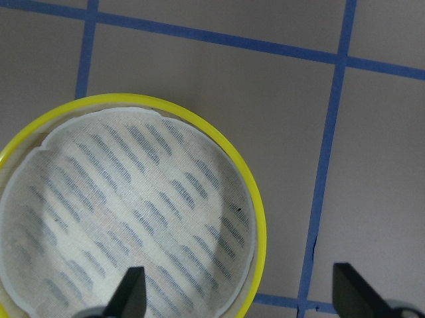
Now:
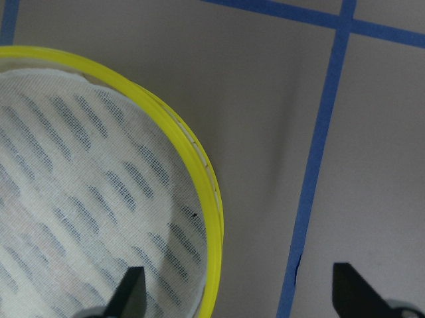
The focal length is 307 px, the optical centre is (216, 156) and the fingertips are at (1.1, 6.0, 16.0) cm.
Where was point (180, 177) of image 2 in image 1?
[227, 182]
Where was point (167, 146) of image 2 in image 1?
[216, 159]
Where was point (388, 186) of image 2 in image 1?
[379, 181]
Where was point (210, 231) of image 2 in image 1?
[258, 219]
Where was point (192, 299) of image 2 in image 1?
[241, 273]
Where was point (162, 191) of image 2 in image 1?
[214, 192]
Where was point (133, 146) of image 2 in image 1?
[191, 160]
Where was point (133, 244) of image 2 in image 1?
[194, 234]
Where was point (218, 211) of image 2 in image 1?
[261, 204]
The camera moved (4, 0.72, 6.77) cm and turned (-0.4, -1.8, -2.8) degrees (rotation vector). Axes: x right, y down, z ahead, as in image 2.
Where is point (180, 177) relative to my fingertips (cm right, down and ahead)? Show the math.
Match in image 1: (227, 182)
Lens distortion: small
Corrected for the turn = (227, 182) rotated by (0.4, 1.8, 2.8) degrees = (235, 181)
Shift in x = 235 - 180 = 55 px
Pixels from centre = 235 - 216 = 19 px
Depth = (focal length × move right - pixels from centre × move ahead) / shift = (307 × 4 - 19 × 6.77) / 55 = (1228 - 128.63) / 55 = 1099.37 / 55 = 20.0 cm
Right of the camera = (x - centre x) × depth / focal length = (180 - 216) × 20.0 / 307 = -2.3 cm
Down from the camera = (y - centre y) × depth / focal length = (177 - 156) × 20.0 / 307 = 1.4 cm
Offset = (right, down, depth) - fingertips = (-2.3, 1.4, 20.0) - (1.1, 6.0, 16.0) = (-3.4, -4.6, 4.0) cm
Is that point where the fingertips would close? no
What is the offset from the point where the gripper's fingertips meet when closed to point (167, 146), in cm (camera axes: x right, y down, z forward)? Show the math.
Match in image 1: (216, 159)
Lens distortion: small
Corrected for the turn = (216, 159) rotated by (0.4, 1.8, 2.8) degrees = (226, 157)
Shift in x = 226 - 167 = 59 px
Pixels from centre = 226 - 216 = 10 px
Depth = (focal length × move right - pixels from centre × move ahead) / shift = (307 × 4 - 10 × 6.77) / 59 = (1228 - 67.7) / 59 = 1160.3 / 59 = 19.7 cm
Right of the camera = (x - centre x) × depth / focal length = (167 - 216) × 19.7 / 307 = -3.1 cm
Down from the camera = (y - centre y) × depth / focal length = (146 - 156) × 19.7 / 307 = -0.6 cm
Offset = (right, down, depth) - fingertips = (-3.1, -0.6, 19.7) - (1.1, 6.0, 16.0) = (-4.2, -6.6, 3.7) cm
Is that point where the fingertips would close? no
